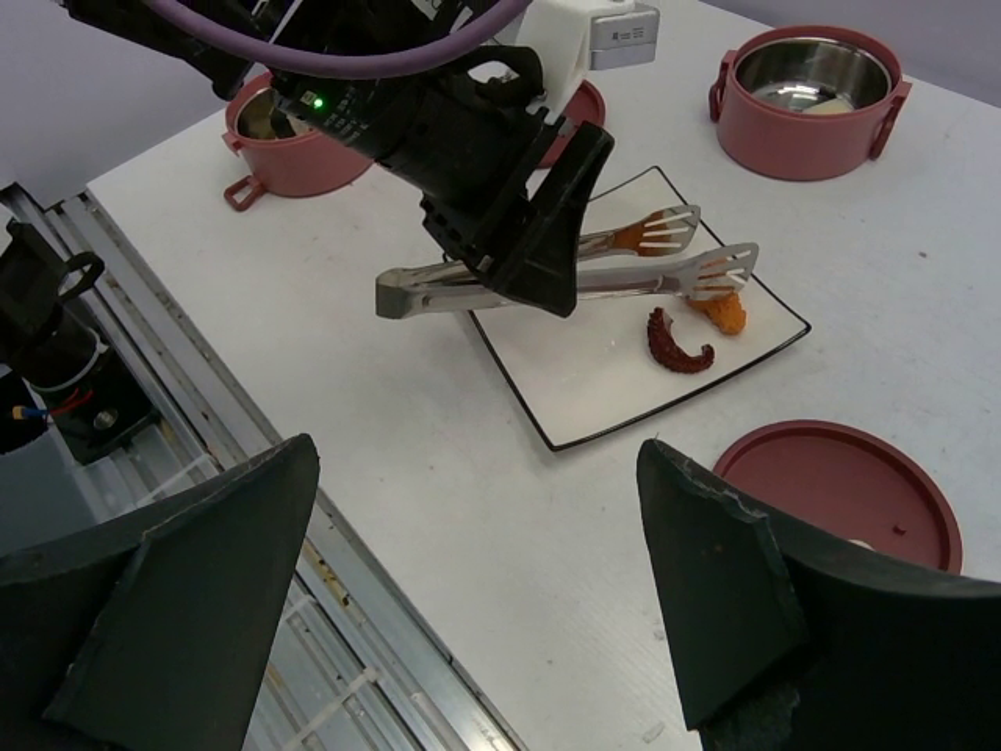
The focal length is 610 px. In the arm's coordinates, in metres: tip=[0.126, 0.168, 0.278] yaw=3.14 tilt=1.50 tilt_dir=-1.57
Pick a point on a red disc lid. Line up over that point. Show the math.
Red disc lid: at (832, 476)
Going straight down, the gripper lands at: (546, 666)
Error right in the image ≈ 0.195 m
Error up in the image ≈ 0.109 m
Image right, in the arm's axes = (cos(yaw), sin(yaw)) = (cos(3.14), sin(3.14)) = (-1.000, 0.002)
Image up, in the arm's axes = (-sin(yaw), cos(yaw)) = (-0.002, -1.000)
Move = error right · image right + error up · image up = 0.195 · (-1.000, 0.002) + 0.109 · (-0.002, -1.000) = (-0.195, -0.109) m
Target = tip + move = (0.126, 0.168) + (-0.195, -0.109) = (-0.069, 0.059) m
Length of the move = √((-0.195)² + (-0.109)²) = 0.223 m
Already lined up (within 0.02 m)? 0.223 ≥ 0.02, so no
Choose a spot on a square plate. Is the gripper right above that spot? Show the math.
Square plate: at (585, 379)
Going straight down, the gripper lands at: (546, 666)
Error right in the image ≈ 0.038 m
Error up in the image ≈ 0.197 m
Image right, in the arm's axes = (cos(yaw), sin(yaw)) = (cos(3.14), sin(3.14)) = (-1.000, 0.002)
Image up, in the arm's axes = (-sin(yaw), cos(yaw)) = (-0.002, -1.000)
Move = error right · image right + error up · image up = 0.038 · (-1.000, 0.002) + 0.197 · (-0.002, -1.000) = (-0.038, -0.197) m
Target = tip + move = (0.126, 0.168) + (-0.038, -0.197) = (0.088, -0.029) m
Length of the move = √((-0.038)² + (-0.197)²) = 0.201 m
Lined up (within 0.02 m)? 0.201 ≥ 0.02, so no
